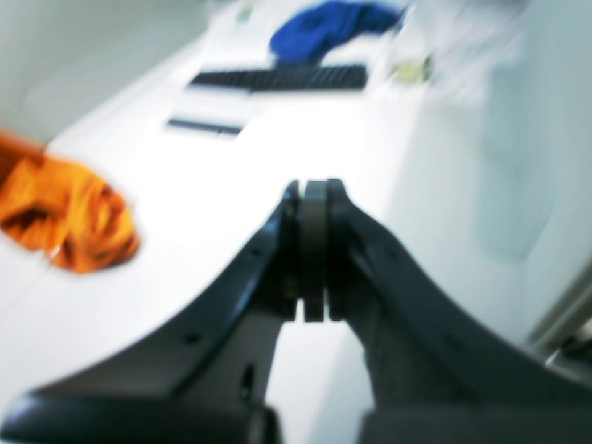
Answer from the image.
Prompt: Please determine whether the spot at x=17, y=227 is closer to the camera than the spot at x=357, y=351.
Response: Nope

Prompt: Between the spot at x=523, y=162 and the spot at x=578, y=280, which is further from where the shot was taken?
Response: Probably the spot at x=523, y=162.

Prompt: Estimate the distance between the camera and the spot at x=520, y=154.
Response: It's about 20.7 inches away.

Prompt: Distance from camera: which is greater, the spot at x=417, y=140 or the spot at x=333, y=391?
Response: The spot at x=417, y=140 is the farther one.

